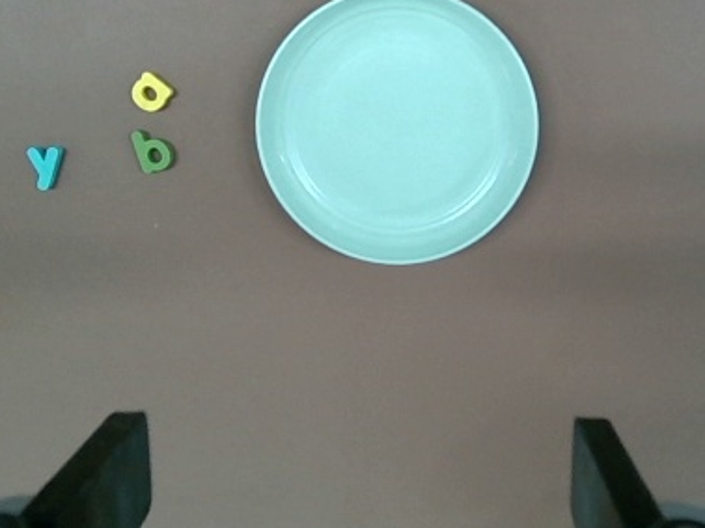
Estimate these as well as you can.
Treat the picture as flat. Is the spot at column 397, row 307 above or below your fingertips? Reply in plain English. The spot at column 397, row 307 appears above the fingertips in the picture.
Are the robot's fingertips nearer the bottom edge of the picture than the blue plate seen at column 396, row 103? Yes.
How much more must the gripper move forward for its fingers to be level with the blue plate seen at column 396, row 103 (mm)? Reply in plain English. The blue plate: 370 millimeters.
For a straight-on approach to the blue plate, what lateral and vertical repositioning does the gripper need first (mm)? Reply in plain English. 1 millimeter to the right and 66 millimeters up.
